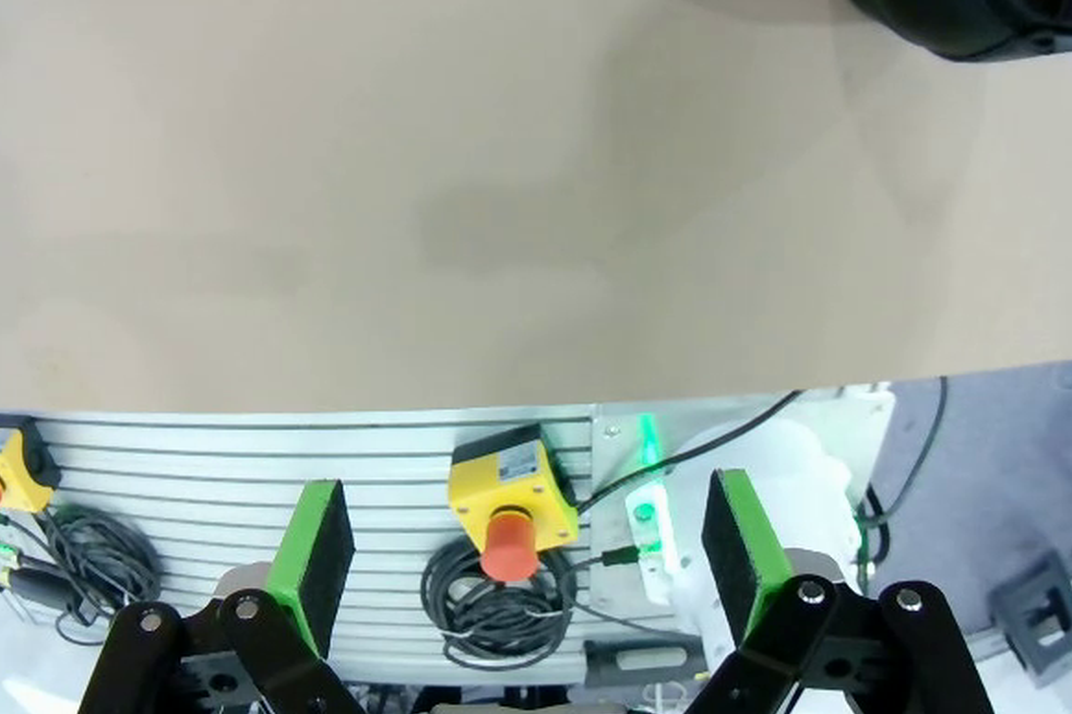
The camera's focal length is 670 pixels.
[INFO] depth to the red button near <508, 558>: 0.42 m
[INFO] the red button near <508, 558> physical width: 0.03 m
